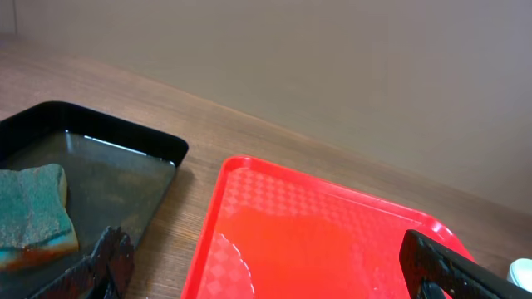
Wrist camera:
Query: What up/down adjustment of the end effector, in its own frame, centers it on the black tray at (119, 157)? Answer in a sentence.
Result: The up/down offset of the black tray at (119, 157) from the tool axis, in gripper coordinates, is 3.6 inches down.
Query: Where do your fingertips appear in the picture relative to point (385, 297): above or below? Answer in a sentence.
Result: In the picture, the fingertips are above point (385, 297).
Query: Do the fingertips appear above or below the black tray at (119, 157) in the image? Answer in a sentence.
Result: In the image, the fingertips are below the black tray at (119, 157).
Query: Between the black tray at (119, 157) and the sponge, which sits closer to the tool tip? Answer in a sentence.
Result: Among the black tray and the sponge, the end effector's fingertips are closer to the sponge.
